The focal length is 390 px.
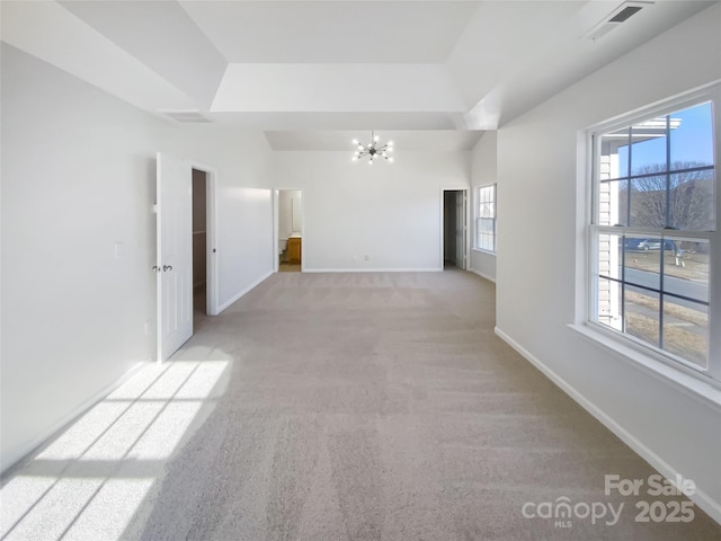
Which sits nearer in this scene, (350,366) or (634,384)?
(634,384)

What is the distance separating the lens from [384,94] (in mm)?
3217

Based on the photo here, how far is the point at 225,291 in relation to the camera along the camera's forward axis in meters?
5.76

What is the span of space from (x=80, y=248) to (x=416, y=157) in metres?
7.78

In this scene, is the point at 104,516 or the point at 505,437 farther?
the point at 505,437

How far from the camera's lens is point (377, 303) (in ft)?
19.4

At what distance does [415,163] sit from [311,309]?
518 cm

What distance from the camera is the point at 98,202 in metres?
2.70

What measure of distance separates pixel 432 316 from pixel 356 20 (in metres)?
3.52

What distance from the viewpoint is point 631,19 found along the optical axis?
1767 mm

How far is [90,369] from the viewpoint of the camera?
2.68 metres

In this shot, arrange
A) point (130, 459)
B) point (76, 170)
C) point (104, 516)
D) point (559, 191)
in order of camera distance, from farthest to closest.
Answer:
point (559, 191)
point (76, 170)
point (130, 459)
point (104, 516)

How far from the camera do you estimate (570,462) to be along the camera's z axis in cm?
205

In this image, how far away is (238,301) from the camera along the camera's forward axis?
6.11m

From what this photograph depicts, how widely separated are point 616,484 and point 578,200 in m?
1.75

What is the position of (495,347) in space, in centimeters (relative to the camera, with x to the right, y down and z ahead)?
(132, 76, 384)

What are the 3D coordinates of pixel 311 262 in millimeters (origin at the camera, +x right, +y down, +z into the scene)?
(-1170, -202, 9336)

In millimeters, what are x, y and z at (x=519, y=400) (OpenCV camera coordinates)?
(1119, 914, 2746)

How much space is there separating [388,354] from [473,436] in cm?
147

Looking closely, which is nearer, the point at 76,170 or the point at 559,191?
the point at 76,170

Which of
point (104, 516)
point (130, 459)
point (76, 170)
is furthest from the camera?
point (76, 170)

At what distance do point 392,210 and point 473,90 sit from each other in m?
6.39

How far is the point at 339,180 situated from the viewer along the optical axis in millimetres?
9227
